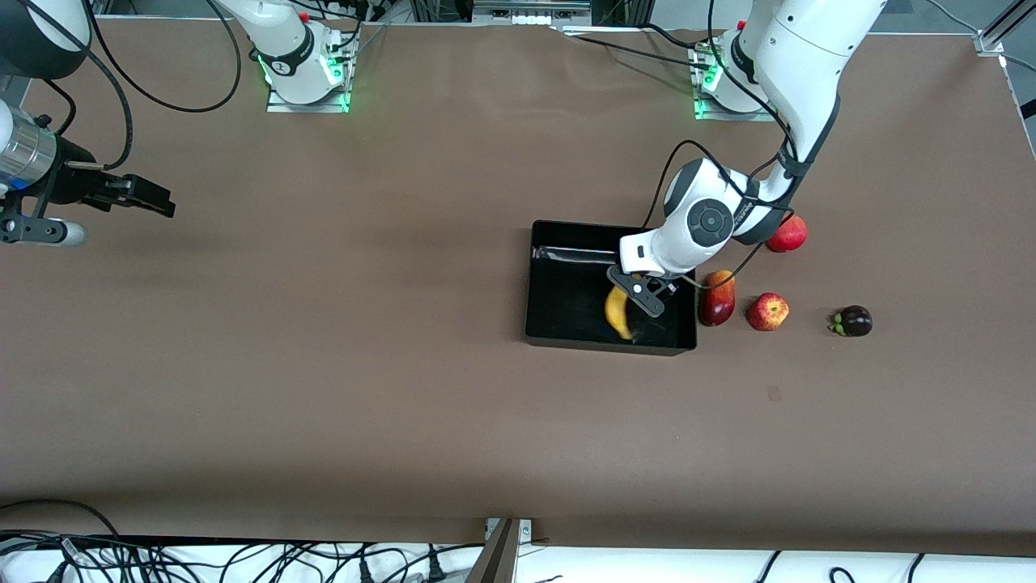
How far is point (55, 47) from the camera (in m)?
0.473
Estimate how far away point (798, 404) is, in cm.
104.1
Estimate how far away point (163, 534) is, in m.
0.966
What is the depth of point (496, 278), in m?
1.123
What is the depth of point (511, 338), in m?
1.083
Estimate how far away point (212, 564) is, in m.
0.957
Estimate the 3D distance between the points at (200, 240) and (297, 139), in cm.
31.2
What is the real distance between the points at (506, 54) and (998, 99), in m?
1.199
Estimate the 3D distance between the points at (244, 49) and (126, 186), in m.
0.822
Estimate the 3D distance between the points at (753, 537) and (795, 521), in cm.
8.6
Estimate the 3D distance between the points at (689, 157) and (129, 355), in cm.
126.8
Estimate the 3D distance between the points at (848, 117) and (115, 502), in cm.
175.2
